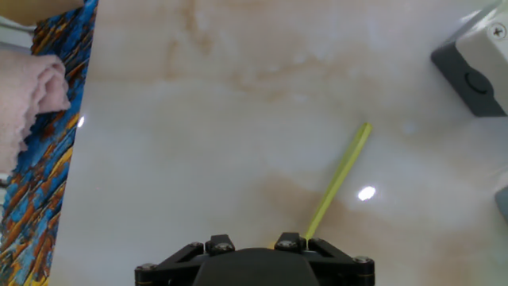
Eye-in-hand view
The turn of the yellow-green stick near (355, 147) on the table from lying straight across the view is 61°.
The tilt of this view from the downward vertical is 1°.
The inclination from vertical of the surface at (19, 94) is 81°.
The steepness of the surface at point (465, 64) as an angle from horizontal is 89°.
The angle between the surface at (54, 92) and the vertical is 45°.
